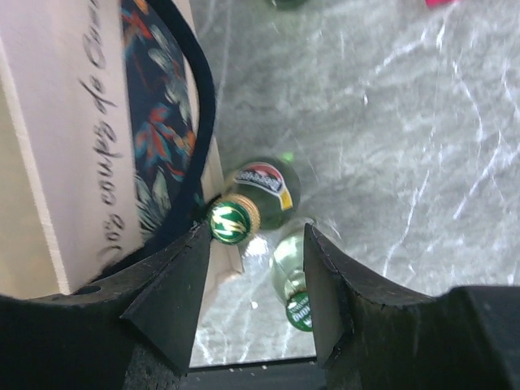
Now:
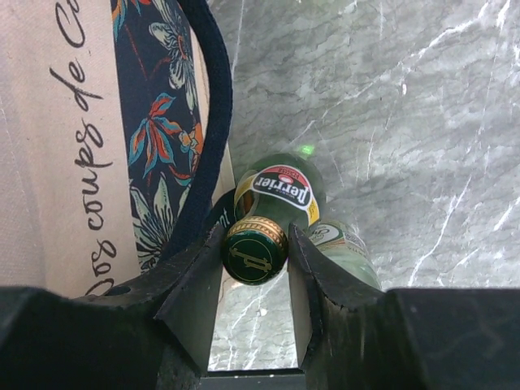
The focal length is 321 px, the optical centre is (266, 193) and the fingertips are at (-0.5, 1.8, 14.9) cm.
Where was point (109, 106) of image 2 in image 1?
[119, 111]
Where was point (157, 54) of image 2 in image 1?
[156, 74]
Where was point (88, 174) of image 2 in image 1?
[103, 160]
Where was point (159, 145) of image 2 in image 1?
[158, 144]
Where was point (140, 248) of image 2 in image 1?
[143, 226]
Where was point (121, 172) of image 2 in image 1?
[128, 162]
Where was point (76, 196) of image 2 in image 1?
[95, 175]
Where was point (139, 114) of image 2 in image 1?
[142, 119]
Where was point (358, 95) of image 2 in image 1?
[327, 107]
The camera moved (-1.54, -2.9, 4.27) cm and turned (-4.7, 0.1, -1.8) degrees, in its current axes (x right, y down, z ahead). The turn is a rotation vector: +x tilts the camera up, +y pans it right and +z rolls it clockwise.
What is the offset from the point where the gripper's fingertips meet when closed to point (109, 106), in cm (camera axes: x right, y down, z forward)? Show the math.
In image 1: (119, 111)
Lens distortion: small
With the camera's turn undone = (119, 111) rotated by (4.7, -0.1, 1.8) degrees = (118, 77)
Parallax in y = 77 - 106 = -29 px
Pixels from centre = 77 - 193 = -116 px
Depth = (focal length * move down - pixels from centre * move ahead) / parallax = (321 * (-2.9) - (-116) * 4.27) / (-29) = (-930.9 - (-495.32)) / (-29) = -435.58 / (-29) = 15.0 cm
Right of the camera = (x - centre x) * depth / focal length = (109 - 266) * 15.0 / 321 = -7.3 cm
Down from the camera = (y - centre y) * depth / focal length = (106 - 193) * 15.0 / 321 = -4.1 cm
Offset = (right, down, depth) - fingertips = (-7.3, -4.1, 15.0) - (-0.5, 1.8, 14.9) = (-6.8, -5.9, 0.1) cm
Would closing now pinch that exact spot? no
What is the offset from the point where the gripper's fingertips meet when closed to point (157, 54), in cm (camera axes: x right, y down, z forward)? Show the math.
In image 1: (156, 74)
Lens distortion: small
With the camera's turn undone = (156, 74) rotated by (4.7, -0.1, 1.8) degrees = (156, 39)
Parallax in y = 39 - 54 = -15 px
Pixels from centre = 39 - 193 = -154 px
Depth = (focal length * move down - pixels from centre * move ahead) / parallax = (321 * (-2.9) - (-154) * 4.27) / (-15) = (-930.9 - (-657.58)) / (-15) = -273.32 / (-15) = 18.2 cm
Right of the camera = (x - centre x) * depth / focal length = (157 - 266) * 18.2 / 321 = -6.2 cm
Down from the camera = (y - centre y) * depth / focal length = (54 - 193) * 18.2 / 321 = -7.9 cm
Offset = (right, down, depth) - fingertips = (-6.2, -7.9, 18.2) - (-0.5, 1.8, 14.9) = (-5.7, -9.7, 3.3) cm
Would closing now pinch that exact spot? no
